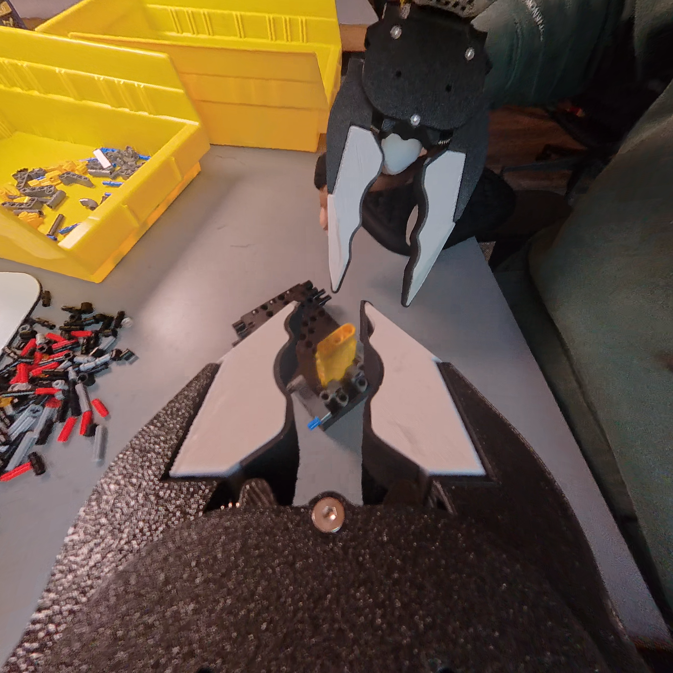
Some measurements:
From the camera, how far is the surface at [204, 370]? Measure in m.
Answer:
0.091 m.
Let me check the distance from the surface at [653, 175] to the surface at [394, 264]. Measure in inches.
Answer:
6.8 in.
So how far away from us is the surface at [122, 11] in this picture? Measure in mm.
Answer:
373 mm.
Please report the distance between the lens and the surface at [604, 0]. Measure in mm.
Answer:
225 mm.
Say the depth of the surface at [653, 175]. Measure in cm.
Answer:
16.3 cm.
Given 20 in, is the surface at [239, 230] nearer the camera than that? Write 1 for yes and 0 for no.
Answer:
1
